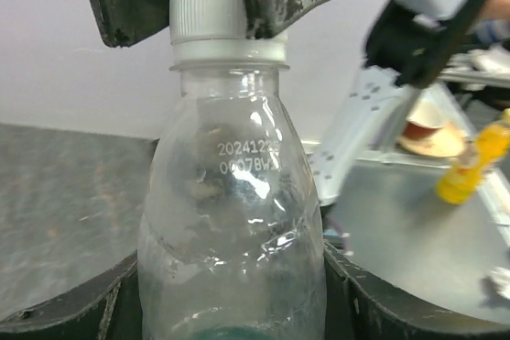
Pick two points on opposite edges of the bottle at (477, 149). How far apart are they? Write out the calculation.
True span ~ 7.0 cm
Edge pixels: (467, 140), (495, 165)
Apparent span = sqrt((495 - 467)**2 + (165 - 140)**2) = 38 px
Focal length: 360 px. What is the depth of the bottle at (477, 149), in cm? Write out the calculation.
Depth = focal length * true span / apparent span = 360 * 7.0 / 38 = 66.3 cm
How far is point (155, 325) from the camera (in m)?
0.09
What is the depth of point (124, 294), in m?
0.09
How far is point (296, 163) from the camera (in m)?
0.10
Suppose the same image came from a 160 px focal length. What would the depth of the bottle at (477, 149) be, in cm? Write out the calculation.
Depth = focal length * true span / apparent span = 160 * 7.0 / 38 = 29.5 cm
